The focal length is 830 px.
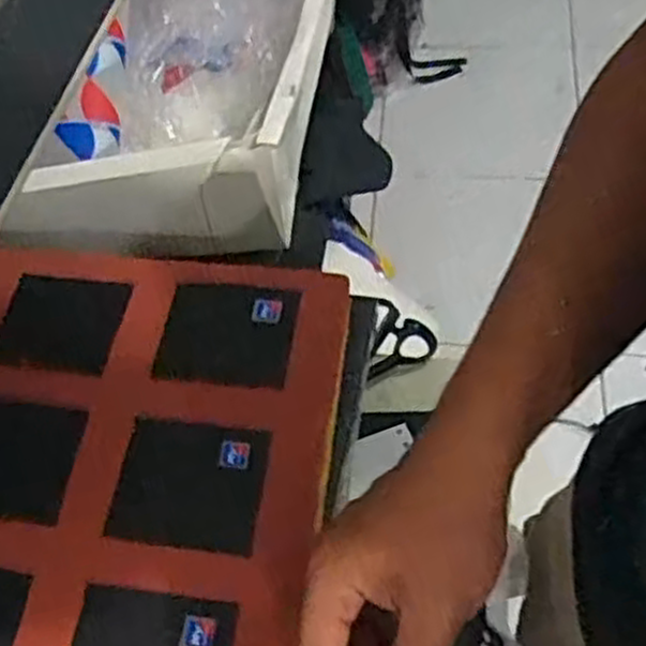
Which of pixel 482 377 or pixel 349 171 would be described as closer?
pixel 482 377

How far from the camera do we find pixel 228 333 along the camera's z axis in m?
0.63

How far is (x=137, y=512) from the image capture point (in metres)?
0.54

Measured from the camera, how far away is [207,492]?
0.55 meters

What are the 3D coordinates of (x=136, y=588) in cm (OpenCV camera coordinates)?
(-11.7, 16.6, 51.0)

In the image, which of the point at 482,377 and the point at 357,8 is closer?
the point at 482,377

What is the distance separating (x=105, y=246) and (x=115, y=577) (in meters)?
0.36

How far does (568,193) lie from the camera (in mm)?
409

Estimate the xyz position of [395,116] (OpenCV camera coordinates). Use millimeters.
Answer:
(148, -434, 1793)

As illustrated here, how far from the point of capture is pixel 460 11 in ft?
6.52

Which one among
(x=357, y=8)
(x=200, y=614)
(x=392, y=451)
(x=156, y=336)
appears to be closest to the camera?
(x=200, y=614)

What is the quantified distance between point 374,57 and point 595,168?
138.3 cm

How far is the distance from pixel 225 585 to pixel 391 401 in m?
0.28

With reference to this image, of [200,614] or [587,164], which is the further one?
[200,614]

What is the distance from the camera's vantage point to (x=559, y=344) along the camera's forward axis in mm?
385

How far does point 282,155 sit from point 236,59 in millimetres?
258

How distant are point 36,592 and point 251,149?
0.39 metres

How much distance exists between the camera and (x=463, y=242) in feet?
5.25

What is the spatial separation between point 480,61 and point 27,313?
1.46m

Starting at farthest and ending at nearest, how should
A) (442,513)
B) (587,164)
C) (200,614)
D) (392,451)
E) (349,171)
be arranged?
(349,171) > (392,451) > (200,614) > (587,164) > (442,513)

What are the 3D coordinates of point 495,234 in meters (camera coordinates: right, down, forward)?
(0.316, -0.165, 1.608)

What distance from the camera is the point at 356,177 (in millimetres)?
1016

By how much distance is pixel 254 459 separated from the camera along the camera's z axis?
566 mm
